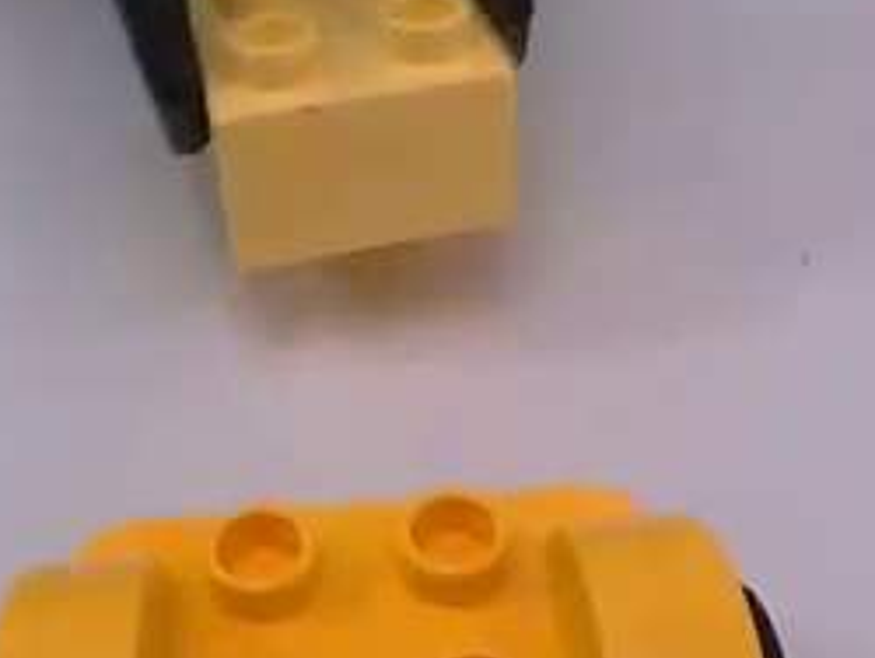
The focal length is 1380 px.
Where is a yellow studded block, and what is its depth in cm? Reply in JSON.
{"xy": [355, 75], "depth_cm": 14.3}
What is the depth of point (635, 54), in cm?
19.9
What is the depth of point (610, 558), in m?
0.103
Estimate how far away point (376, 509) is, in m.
0.119
